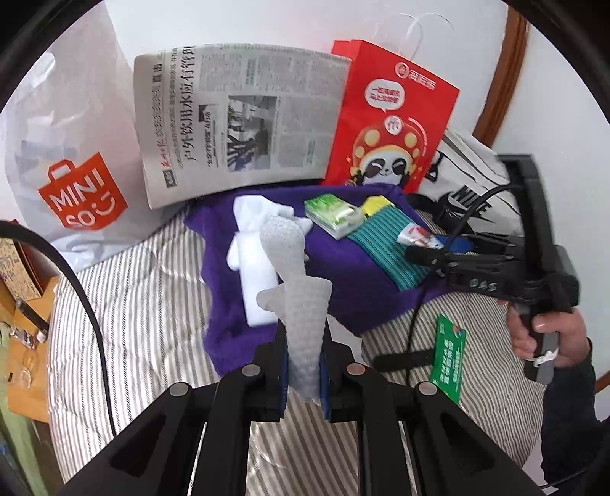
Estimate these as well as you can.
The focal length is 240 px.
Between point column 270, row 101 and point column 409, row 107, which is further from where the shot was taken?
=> Point column 409, row 107.
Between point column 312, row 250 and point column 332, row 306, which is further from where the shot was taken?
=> Point column 312, row 250.
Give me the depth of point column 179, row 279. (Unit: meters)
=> Approximately 0.248 m.
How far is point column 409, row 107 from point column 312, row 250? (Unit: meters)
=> Approximately 0.289 m.
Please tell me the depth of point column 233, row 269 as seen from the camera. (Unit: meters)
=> Approximately 0.252 m.
